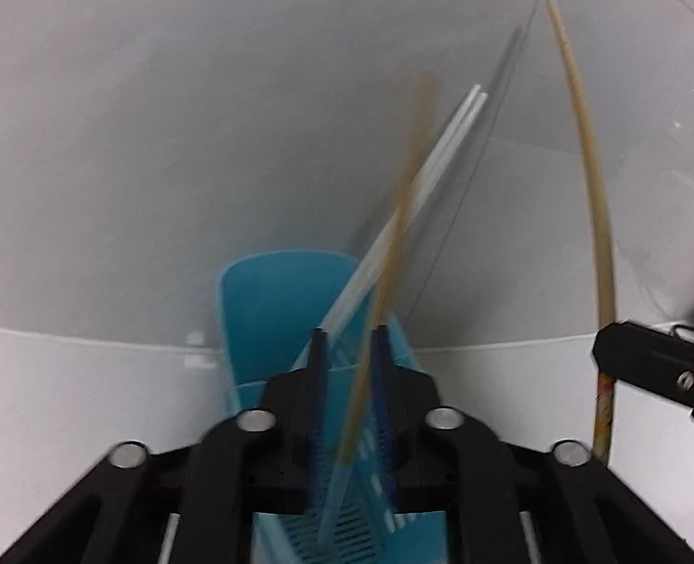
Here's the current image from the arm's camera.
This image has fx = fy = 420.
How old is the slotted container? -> The photo can't show how old the container is.
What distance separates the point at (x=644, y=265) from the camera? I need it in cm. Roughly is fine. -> About 33 centimeters.
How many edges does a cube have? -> A cube has 12 edges.
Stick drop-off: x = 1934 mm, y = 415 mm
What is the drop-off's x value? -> The drop-off's x value is 1934 mm.
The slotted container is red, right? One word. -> Blue
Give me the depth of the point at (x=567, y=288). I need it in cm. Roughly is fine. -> About 32 centimeters.
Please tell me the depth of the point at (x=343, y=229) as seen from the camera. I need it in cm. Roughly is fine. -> About 24 centimeters.
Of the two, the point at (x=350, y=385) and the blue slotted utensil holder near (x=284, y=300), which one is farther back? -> The blue slotted utensil holder near (x=284, y=300).
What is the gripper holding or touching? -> A thin brown stick is between or just by the gripper's fingers, but it isn't clear whether they're touching it.
